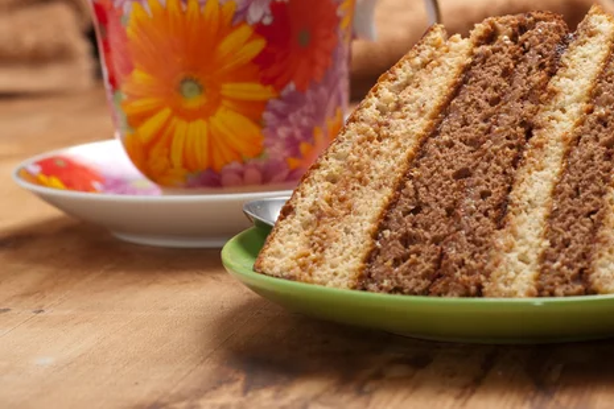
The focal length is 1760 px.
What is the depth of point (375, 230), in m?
0.428
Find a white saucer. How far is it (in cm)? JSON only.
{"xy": [132, 198], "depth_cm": 49.0}
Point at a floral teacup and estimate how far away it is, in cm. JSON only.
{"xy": [233, 63], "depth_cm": 52.1}
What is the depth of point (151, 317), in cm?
44.3
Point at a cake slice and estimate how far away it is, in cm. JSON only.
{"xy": [536, 164], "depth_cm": 43.0}
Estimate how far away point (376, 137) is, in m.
0.445
